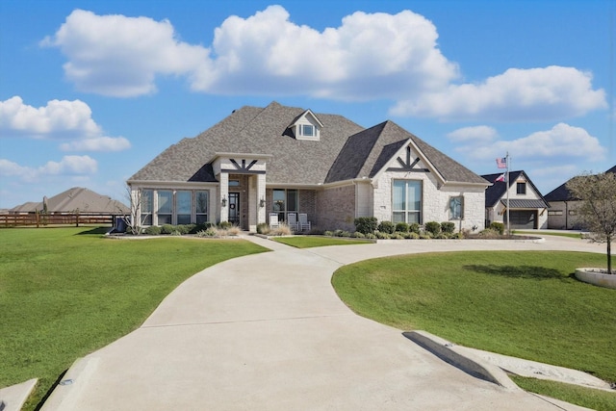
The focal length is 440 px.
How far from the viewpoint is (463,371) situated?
5828 millimetres

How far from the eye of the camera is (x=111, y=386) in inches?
203

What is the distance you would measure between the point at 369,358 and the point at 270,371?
1447mm

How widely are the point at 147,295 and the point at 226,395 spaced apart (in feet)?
19.0

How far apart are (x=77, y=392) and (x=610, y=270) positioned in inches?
606

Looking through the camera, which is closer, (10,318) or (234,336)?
(234,336)

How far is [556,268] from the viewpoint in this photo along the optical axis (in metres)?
15.6

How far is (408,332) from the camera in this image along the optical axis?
24.8 feet

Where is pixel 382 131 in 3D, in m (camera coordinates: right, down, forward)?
(4.94, -4.91, 28.89)

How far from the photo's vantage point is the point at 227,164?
2709cm

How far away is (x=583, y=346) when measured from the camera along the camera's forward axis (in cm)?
902

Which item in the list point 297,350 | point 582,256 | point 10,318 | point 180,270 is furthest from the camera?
point 582,256

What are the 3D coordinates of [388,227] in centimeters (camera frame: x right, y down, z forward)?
(452, 124, 2453)

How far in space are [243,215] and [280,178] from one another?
3.65 meters

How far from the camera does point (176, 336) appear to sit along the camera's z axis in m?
7.15

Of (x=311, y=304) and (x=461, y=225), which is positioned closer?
(x=311, y=304)

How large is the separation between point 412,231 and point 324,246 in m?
7.95

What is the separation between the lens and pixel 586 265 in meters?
16.3

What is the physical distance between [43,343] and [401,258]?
11794mm

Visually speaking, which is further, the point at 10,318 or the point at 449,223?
the point at 449,223

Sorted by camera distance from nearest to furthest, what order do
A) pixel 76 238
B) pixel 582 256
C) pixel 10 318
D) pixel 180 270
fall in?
pixel 10 318 → pixel 180 270 → pixel 582 256 → pixel 76 238

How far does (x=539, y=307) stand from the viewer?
37.9 ft

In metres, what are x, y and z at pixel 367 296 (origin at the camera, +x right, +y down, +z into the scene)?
(1.47, 2.28, 10.87)
